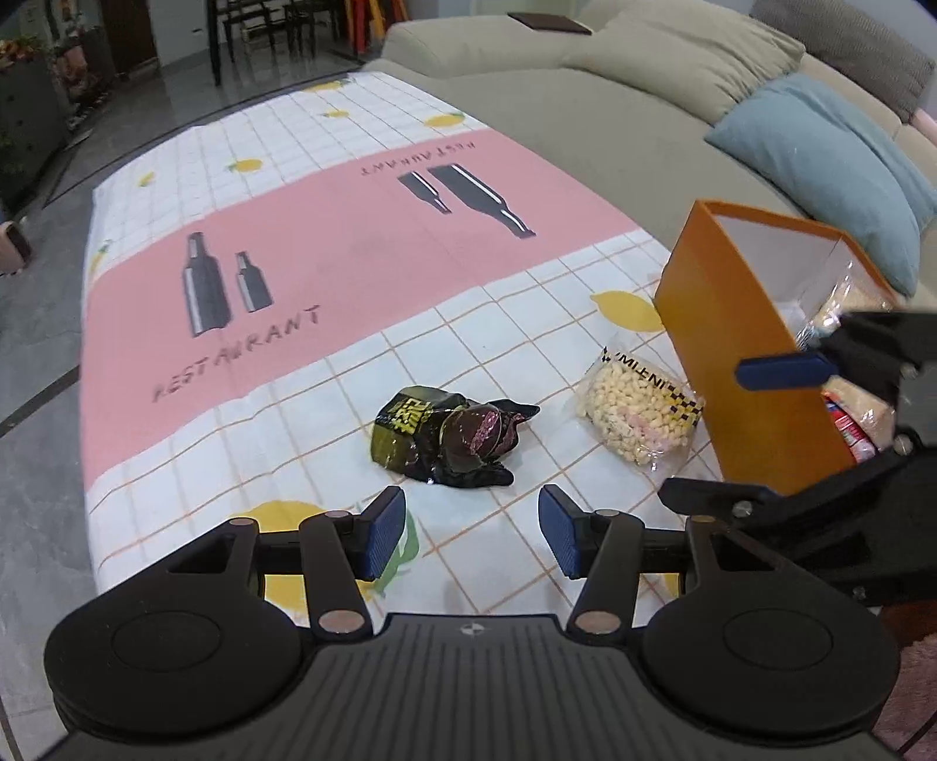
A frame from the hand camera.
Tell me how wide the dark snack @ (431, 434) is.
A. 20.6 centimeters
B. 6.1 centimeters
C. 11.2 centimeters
B
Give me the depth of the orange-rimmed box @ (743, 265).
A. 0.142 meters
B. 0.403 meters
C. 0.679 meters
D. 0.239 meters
D
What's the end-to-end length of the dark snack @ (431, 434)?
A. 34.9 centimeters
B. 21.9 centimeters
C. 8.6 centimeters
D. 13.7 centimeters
C
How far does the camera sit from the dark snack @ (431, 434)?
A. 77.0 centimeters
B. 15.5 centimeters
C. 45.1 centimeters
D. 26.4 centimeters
D
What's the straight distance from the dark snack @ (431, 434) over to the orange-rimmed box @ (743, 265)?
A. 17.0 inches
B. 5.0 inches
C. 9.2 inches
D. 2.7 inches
C
